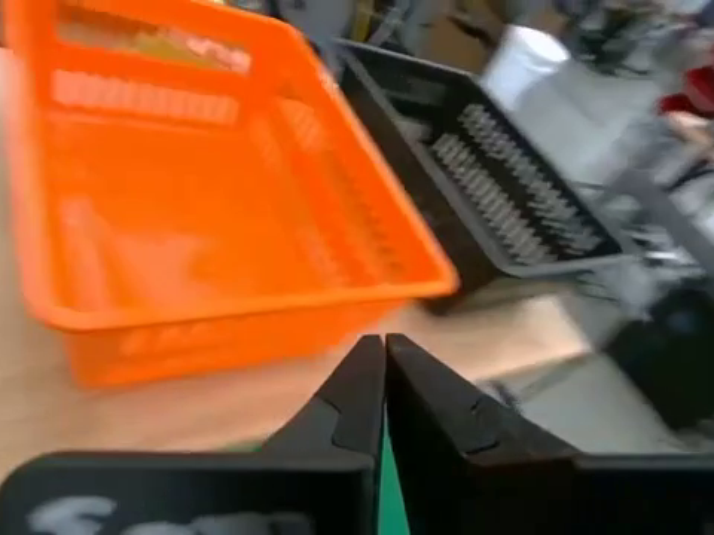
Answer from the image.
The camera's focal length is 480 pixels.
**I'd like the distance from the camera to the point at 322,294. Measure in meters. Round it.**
I'd say 0.13 meters.

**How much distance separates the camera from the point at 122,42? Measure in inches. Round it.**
Approximately 7 inches.

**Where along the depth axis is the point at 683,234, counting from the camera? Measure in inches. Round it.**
Depth: 93 inches.

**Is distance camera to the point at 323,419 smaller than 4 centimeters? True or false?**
False

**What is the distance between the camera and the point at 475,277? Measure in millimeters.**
Maybe 195 millimeters.

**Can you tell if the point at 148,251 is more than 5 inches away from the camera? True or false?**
True

